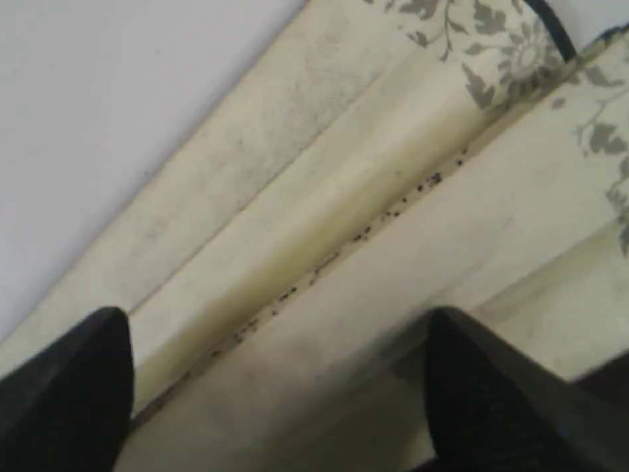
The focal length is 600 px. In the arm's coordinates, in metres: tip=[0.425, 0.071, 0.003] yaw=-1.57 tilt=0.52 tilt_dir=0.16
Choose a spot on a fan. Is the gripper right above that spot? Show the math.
Fan: at (350, 199)
Spot straight below the gripper: (277, 351)
Offset right in the image ~ 0.016 m
Offset up in the image ~ 0.033 m
Image right, in the arm's axes = (cos(yaw), sin(yaw)) = (cos(-1.57), sin(-1.57)) = (0.001, -1.000)
Image up, in the arm's axes = (-sin(yaw), cos(yaw)) = (1.000, 0.001)
Move = offset right * image right + offset up * image up = 0.016 * (0.001, -1.000) + 0.033 * (1.000, 0.001) = (0.033, -0.016) m
New position = tip + move = (0.425, 0.071) + (0.033, -0.016) = (0.458, 0.055) m
Length of the move = sqrt(0.033**2 + (-0.016)**2) = 0.037 m
Lined up (within 0.02 m)? 0.037 >= 0.02, so no
